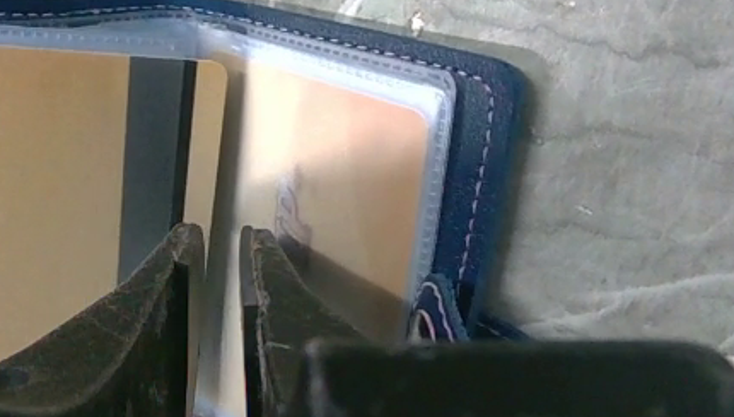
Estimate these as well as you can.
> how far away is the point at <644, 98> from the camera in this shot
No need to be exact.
The point at <644, 98> sits 11 centimeters from the camera.
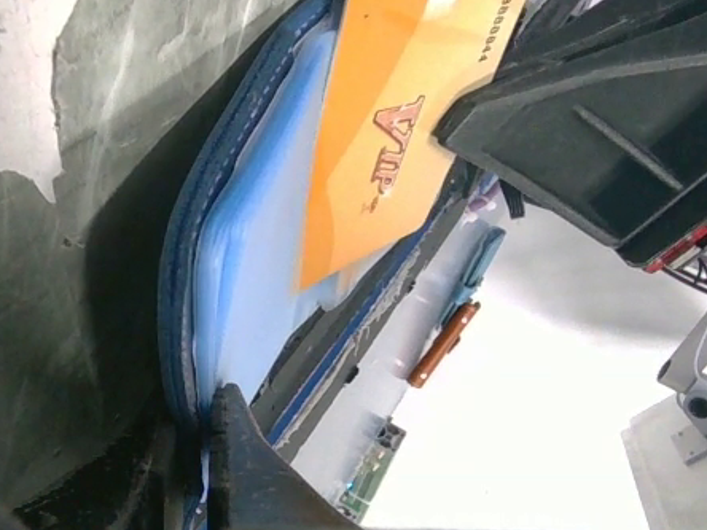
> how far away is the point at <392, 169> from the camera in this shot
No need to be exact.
The point at <392, 169> sits 17 centimeters from the camera.
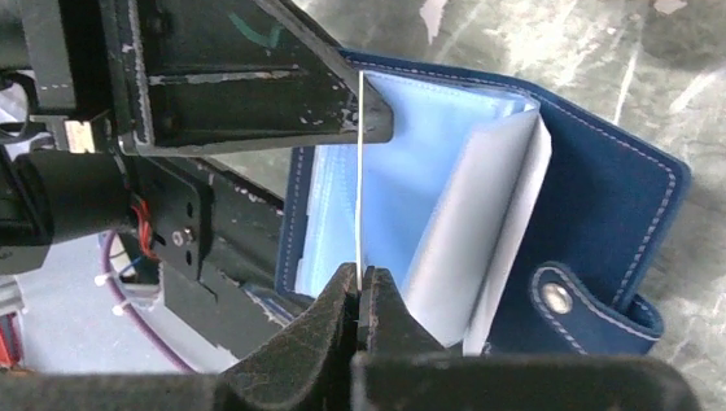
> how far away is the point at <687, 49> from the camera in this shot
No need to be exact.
The point at <687, 49> sits 17 centimeters from the camera.
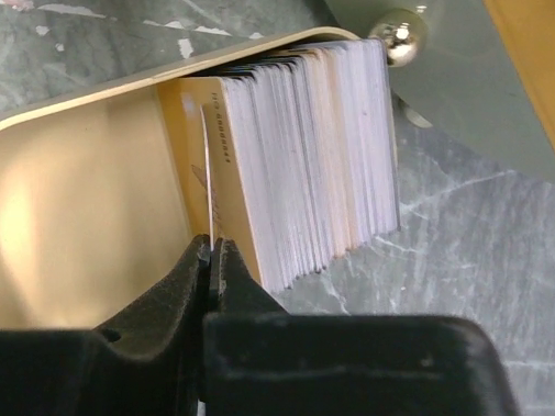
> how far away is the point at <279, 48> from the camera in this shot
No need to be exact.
The point at <279, 48> sits 19 centimeters from the camera.
